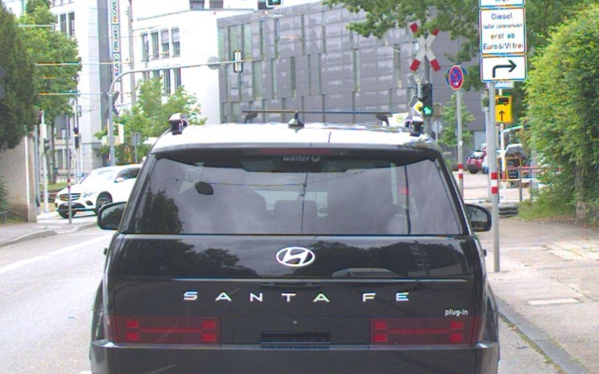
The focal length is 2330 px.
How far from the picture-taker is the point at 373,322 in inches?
389

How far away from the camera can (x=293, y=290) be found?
9.86m

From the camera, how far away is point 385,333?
32.1 feet

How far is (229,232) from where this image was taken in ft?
32.2

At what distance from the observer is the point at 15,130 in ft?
211

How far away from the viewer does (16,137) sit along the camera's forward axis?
6466 centimetres

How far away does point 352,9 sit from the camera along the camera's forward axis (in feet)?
181

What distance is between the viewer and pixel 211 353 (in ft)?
32.4
